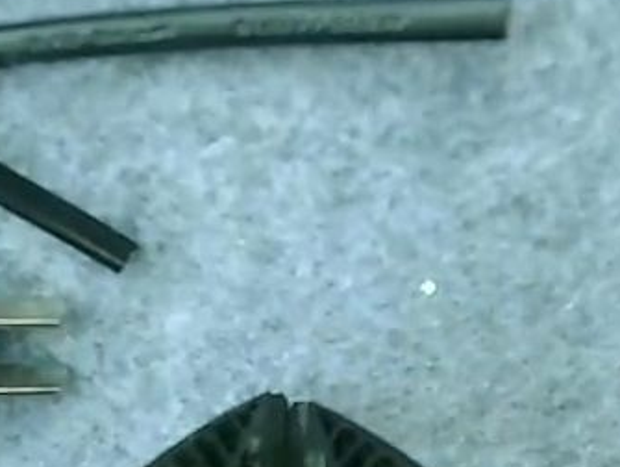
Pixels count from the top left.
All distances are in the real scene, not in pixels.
Q: distance between the point at (67,429) and the point at (341,97)? Round it.
0.07m

How much is the distance from the point at (443,284) to the point at (615,453)? Round it.
0.04m

From where this photo was taken, how far away is the point at (278,199)? Round it.
0.11m

